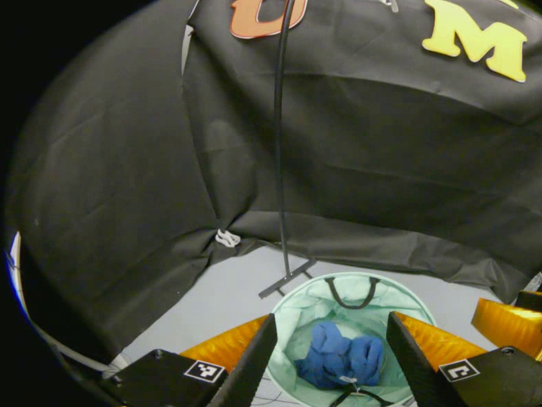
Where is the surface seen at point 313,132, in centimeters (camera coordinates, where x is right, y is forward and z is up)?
(11.9, 64.2, 25.1)

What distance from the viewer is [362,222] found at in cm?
79.5

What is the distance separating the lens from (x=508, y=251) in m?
0.486

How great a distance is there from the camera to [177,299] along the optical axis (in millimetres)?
931

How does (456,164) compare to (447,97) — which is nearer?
(447,97)

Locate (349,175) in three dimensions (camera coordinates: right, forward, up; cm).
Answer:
(25.0, 67.9, 10.6)

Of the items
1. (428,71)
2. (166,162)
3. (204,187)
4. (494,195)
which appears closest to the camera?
(428,71)

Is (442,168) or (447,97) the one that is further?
(442,168)

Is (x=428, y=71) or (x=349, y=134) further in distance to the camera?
(x=349, y=134)

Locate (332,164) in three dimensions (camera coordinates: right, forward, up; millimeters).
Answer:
(192, 684, 145)

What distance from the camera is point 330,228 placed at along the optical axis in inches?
35.03

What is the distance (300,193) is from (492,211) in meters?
0.731

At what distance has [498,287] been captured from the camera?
54.3 cm

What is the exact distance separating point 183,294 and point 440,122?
1.277 m

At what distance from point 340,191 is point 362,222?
18.5 centimetres

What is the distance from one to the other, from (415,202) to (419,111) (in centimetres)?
35.2

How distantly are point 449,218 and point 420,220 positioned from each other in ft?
0.377

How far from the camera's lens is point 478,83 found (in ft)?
0.962

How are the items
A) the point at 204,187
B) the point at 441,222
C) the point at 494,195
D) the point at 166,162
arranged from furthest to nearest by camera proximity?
1. the point at 204,187
2. the point at 166,162
3. the point at 441,222
4. the point at 494,195

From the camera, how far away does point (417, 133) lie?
48.3 centimetres

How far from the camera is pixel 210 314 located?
0.849 metres

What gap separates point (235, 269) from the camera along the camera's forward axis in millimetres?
1030

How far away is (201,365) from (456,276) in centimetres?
108.9
